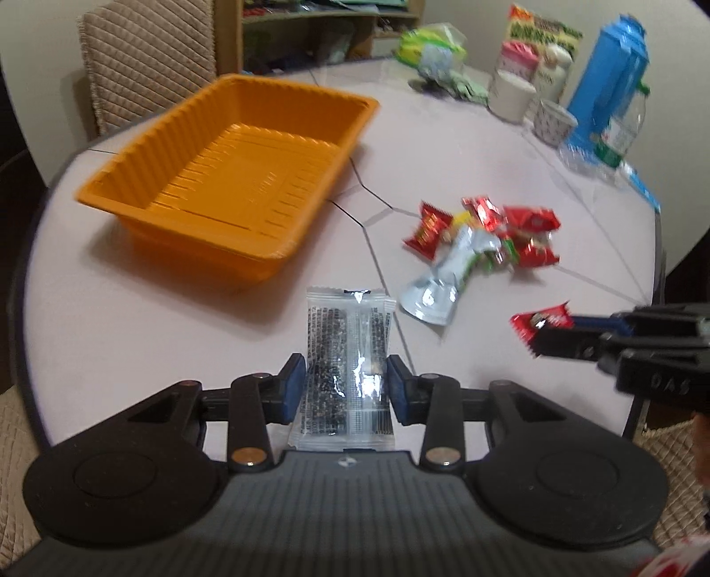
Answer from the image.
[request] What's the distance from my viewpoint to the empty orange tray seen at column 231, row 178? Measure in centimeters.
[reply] 33.5 cm
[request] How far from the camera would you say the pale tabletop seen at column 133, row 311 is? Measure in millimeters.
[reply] 233 mm
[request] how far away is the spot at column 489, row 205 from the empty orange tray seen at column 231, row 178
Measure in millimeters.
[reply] 289 mm
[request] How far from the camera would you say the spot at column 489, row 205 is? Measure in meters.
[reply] 0.344 m
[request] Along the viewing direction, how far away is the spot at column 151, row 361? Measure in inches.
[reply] 8.4 in
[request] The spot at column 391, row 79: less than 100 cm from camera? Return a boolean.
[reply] true
